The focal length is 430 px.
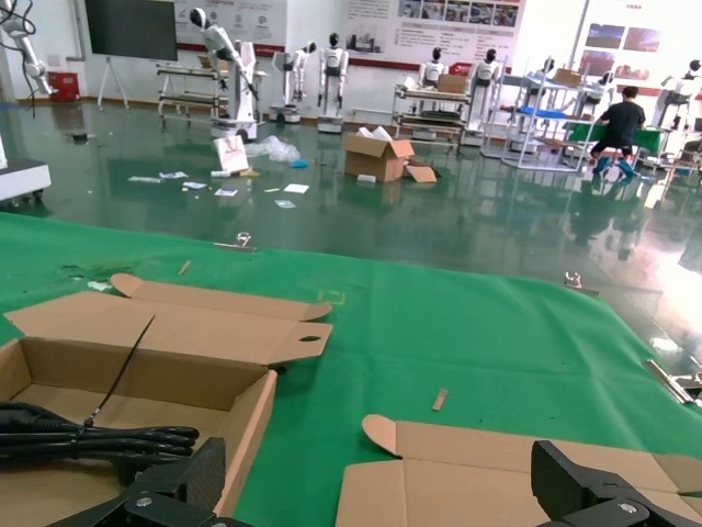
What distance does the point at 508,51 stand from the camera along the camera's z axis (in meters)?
5.014

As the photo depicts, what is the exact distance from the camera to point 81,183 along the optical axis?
3.172 m

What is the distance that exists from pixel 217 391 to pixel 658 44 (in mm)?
5908

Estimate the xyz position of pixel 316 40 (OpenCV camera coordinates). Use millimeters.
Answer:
(-457, -2805, 5296)

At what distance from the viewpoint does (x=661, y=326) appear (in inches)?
84.45

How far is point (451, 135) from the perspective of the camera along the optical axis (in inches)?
211.88

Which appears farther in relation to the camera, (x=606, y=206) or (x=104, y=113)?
(x=104, y=113)

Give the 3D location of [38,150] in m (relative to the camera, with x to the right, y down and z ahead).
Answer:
(-2.769, -1.017, 3.742)

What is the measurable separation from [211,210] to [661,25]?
500.3 centimetres

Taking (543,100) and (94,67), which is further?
(94,67)

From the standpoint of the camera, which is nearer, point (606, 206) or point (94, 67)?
point (606, 206)

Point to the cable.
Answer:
(88,439)

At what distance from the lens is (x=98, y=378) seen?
40.1cm

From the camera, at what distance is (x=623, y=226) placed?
11.549 feet

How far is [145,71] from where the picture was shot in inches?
210.33

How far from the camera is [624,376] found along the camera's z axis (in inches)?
19.75

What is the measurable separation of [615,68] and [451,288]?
533.3cm

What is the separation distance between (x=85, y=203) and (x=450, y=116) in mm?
3947
